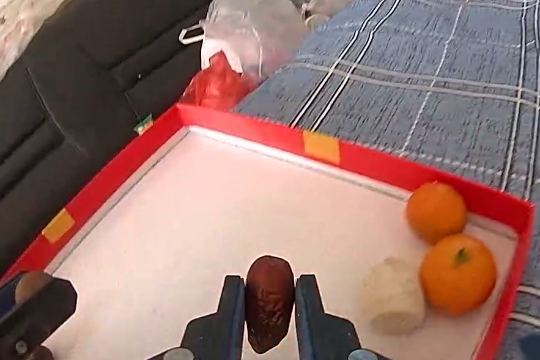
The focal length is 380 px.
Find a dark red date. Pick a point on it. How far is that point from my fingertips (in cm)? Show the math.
Where the fingertips would meet: pixel (269, 297), depth ≈ 12.9 cm
Dark red date: pixel (268, 310), depth ≈ 11.6 cm
Ahead = object depth − fingertip depth = 11.6 − 12.9 = -1.3 cm
Right of the fingertips ≈ 0.0 cm
Down from the fingertips ≈ 0.1 cm
Total distance = √(ahead² + right² + down²) = √((-1.3)² + 0.0² + 0.1²) = 1.3 cm
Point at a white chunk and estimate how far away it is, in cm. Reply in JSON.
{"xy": [394, 305], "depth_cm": 14.0}
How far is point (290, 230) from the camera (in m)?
0.208
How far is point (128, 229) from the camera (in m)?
0.247
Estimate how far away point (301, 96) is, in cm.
29.6
